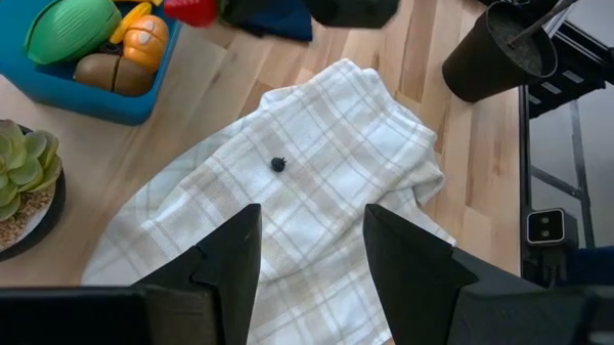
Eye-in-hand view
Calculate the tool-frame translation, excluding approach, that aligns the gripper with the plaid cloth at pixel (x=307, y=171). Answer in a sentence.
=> It's 9 millimeters to the right and 69 millimeters down.
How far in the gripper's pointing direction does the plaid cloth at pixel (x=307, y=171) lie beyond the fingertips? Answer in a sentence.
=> That'd be 224 millimeters.
